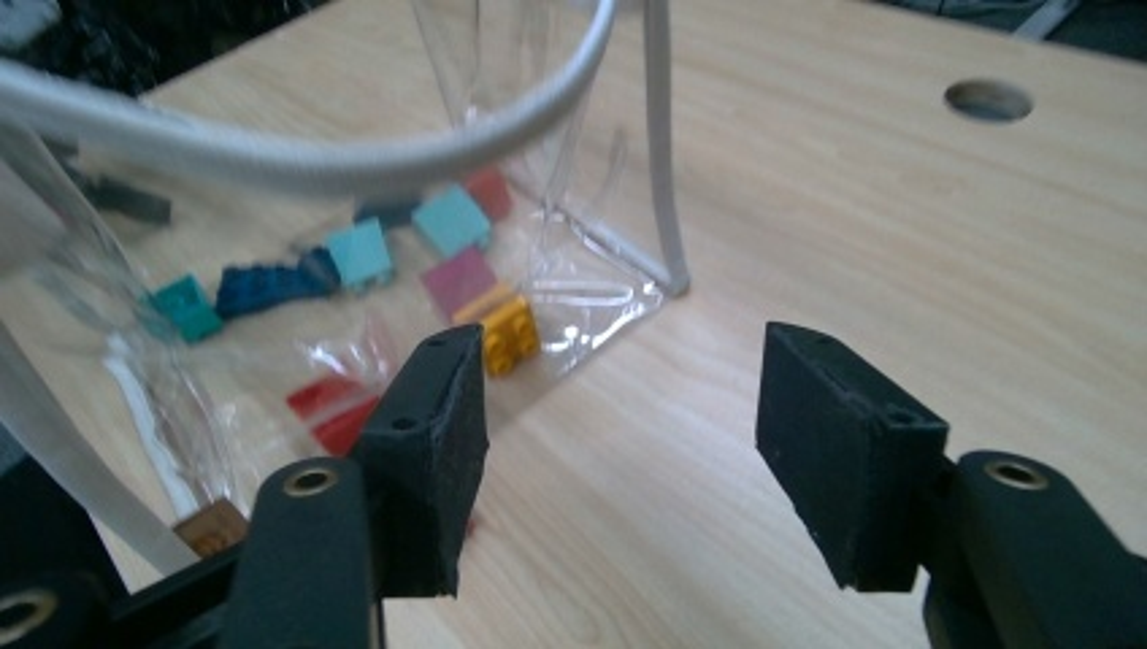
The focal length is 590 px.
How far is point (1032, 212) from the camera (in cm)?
31.1
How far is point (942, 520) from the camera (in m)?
0.068
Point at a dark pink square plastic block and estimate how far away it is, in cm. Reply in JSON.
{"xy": [461, 277], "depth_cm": 28.6}
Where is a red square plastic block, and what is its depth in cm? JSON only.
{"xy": [320, 396], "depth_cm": 26.4}
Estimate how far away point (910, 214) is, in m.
0.319
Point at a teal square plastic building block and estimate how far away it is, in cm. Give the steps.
Pixel: (355, 244)
Endpoints: (337, 264), (385, 248)
Apparent span = sqrt((385 - 337)^2 + (264 - 248)^2) = 51 px
Physical span: about 2.9 cm
Depth = focal length * physical span / apparent span = 590 * 2.9 / 51 = 33.5 cm
